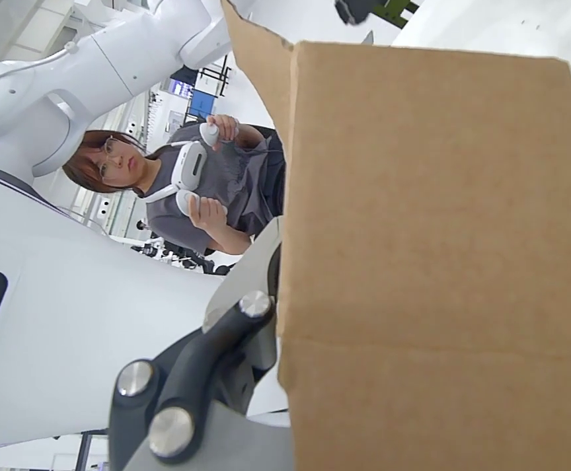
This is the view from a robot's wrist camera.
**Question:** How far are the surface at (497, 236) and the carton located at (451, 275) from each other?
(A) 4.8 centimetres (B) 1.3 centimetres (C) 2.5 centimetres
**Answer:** (B)

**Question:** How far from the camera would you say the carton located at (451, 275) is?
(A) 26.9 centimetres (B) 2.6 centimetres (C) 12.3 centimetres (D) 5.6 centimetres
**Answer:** (D)

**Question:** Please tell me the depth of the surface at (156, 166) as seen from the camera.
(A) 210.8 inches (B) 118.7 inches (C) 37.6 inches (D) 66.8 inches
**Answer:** (C)

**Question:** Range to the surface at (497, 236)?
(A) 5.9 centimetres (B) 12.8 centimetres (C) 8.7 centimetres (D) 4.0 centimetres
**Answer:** (A)

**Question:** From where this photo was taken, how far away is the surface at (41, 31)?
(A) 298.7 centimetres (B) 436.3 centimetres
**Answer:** (B)

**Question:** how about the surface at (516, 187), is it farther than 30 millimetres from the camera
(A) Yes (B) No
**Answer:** (A)

